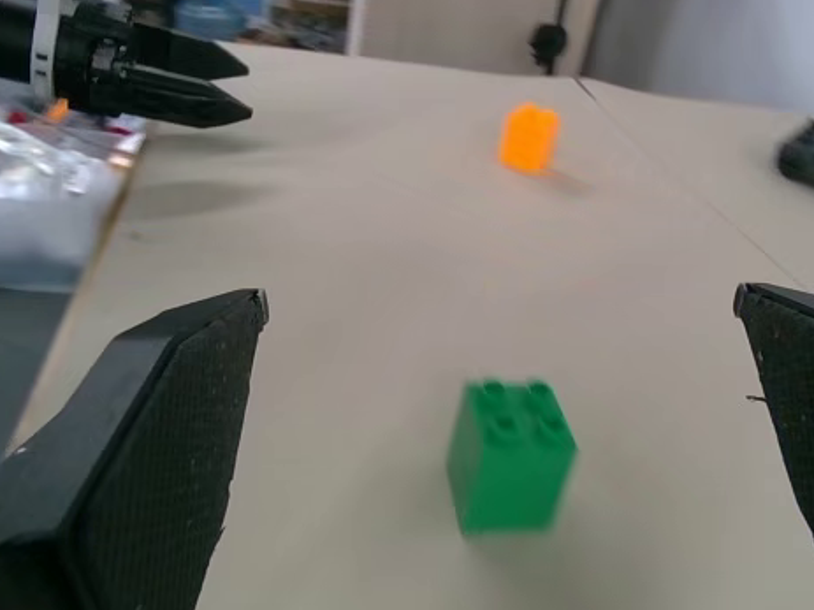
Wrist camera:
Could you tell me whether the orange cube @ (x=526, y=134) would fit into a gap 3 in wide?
Yes
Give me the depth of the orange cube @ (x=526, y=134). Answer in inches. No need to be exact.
20
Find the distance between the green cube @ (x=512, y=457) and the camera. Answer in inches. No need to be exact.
8
